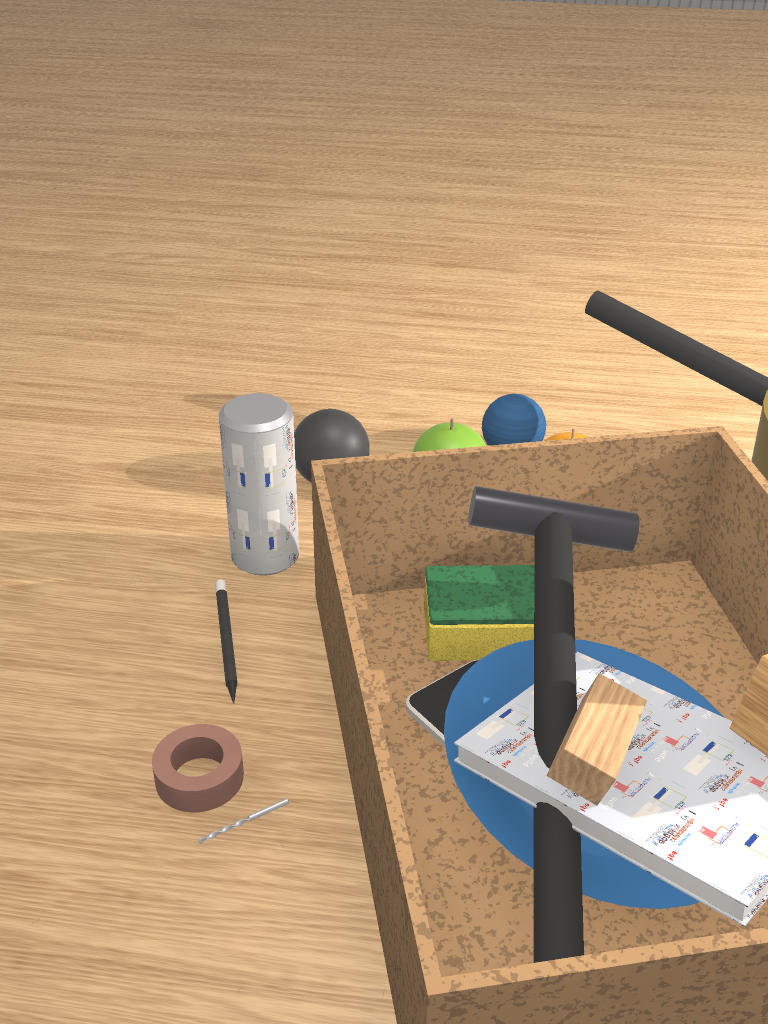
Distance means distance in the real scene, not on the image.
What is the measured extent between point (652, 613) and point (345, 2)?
2.260 m

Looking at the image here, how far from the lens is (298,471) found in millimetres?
939

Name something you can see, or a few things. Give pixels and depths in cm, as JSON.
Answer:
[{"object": "can", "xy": [260, 482], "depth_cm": 79.8}]

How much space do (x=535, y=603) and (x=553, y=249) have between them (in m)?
0.811

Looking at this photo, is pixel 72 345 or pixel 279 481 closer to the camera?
pixel 279 481

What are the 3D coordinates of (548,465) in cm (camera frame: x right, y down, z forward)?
(11.7, -3.3, 79.2)

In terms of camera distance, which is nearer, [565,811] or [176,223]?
[565,811]

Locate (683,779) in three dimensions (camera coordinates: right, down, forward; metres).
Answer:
(0.160, 0.143, 0.592)

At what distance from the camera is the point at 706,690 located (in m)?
0.749

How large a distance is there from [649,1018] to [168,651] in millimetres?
419

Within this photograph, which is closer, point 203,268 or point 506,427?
point 506,427

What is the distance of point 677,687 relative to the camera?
28.18 inches

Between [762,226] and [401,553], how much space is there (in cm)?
90.9

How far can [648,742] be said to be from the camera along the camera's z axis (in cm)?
62.0

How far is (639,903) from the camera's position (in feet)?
1.905

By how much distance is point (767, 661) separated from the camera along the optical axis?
59.7 centimetres

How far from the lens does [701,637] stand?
0.793 metres

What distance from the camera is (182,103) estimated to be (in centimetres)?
192.3
